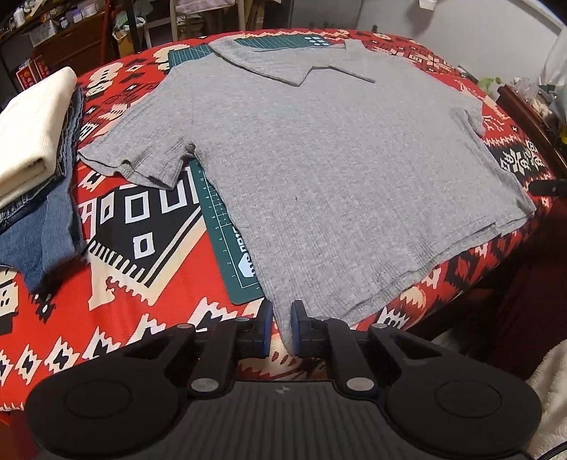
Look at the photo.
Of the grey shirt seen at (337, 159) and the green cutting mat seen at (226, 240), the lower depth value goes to the green cutting mat.
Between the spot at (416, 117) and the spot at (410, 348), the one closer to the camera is the spot at (410, 348).
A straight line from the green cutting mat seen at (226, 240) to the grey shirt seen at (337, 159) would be 5.1 inches long.
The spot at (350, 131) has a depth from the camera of 10.2 inches.
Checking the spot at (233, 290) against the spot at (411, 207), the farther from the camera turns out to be the spot at (411, 207).
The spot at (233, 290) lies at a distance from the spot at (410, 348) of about 4.9 inches.
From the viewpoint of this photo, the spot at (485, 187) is 9.7 inches away.
